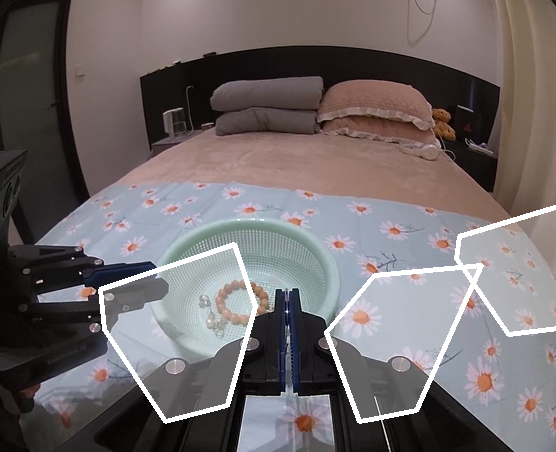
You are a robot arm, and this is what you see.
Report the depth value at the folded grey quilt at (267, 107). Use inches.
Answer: 48.0 inches
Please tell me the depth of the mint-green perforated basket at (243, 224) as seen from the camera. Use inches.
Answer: 13.1 inches
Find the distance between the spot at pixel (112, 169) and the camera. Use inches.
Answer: 65.7 inches
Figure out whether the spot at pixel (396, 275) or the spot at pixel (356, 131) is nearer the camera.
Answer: the spot at pixel (396, 275)
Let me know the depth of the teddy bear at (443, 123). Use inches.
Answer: 47.8 inches
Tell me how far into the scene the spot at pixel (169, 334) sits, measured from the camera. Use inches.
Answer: 7.1 inches
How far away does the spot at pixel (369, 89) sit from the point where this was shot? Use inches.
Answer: 43.4 inches
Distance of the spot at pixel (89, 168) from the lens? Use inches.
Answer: 56.2 inches
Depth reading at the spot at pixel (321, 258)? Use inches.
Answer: 10.8 inches
